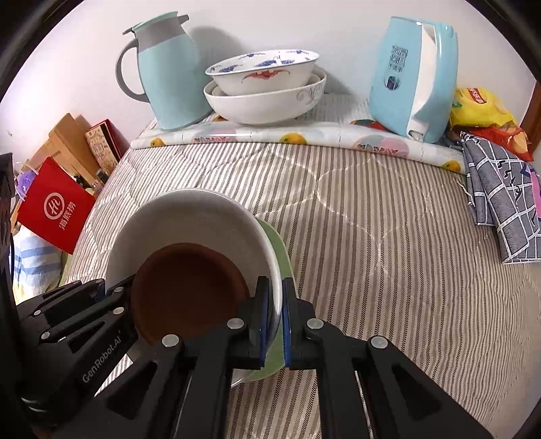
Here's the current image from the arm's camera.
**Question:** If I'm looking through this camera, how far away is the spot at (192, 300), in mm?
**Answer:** The spot at (192, 300) sits about 124 millimeters away.

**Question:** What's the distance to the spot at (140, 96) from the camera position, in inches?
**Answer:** Roughly 10.7 inches from the viewpoint.

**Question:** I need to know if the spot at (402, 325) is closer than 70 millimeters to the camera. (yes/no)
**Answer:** No

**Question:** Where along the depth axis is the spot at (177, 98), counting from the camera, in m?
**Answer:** 0.288 meters or so.

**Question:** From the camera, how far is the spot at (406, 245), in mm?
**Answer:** Estimated at 194 millimeters.

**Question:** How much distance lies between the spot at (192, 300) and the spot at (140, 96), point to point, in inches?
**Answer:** Straight line: 15.3 inches.

